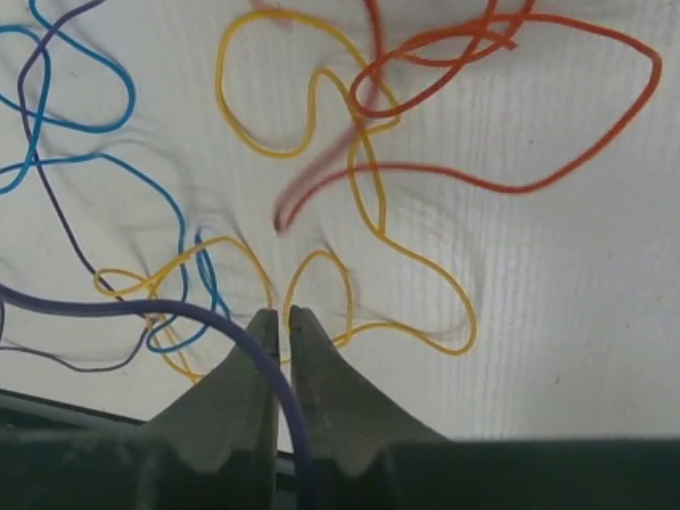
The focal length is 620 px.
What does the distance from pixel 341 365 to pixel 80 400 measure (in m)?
0.297

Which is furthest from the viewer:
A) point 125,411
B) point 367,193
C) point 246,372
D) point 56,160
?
point 125,411

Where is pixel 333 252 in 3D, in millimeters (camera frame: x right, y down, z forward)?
(-3, -1, 230)

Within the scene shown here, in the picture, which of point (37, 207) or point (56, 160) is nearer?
point (56, 160)

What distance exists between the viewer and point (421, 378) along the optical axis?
0.861 feet

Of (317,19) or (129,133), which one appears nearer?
(317,19)

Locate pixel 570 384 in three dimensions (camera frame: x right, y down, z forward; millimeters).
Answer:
(87, 49, 243)

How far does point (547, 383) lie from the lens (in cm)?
24.5

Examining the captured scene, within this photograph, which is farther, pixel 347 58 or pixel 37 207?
pixel 37 207

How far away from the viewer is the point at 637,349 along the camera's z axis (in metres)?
0.224

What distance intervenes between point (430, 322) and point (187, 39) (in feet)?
0.440

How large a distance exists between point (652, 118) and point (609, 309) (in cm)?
7.1

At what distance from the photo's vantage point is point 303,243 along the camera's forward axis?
231mm

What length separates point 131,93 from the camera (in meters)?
0.207

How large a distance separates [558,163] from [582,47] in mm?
35

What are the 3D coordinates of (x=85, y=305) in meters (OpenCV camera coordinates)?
(-0.125, 0.025, 0.295)

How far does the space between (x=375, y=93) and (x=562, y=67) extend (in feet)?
0.170

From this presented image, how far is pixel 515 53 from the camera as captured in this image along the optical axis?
16.9 centimetres

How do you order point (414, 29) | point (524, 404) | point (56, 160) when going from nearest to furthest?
point (414, 29), point (56, 160), point (524, 404)

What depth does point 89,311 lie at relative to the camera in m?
0.299

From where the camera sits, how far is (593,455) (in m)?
0.034

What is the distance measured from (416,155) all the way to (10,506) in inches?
6.94

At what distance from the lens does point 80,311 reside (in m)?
0.299
